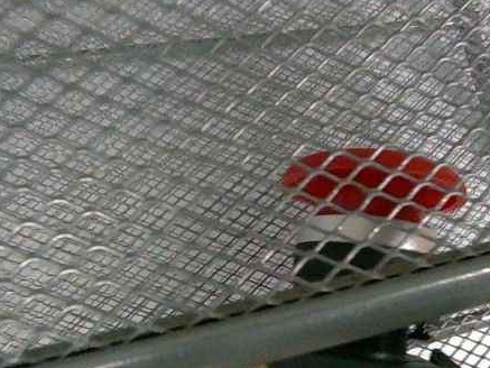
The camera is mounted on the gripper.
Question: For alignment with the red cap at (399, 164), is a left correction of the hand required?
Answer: no

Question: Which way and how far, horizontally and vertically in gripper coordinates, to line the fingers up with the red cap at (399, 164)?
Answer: right by 0.6 in, up by 1.5 in

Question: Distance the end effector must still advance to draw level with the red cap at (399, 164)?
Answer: approx. 0.6 in

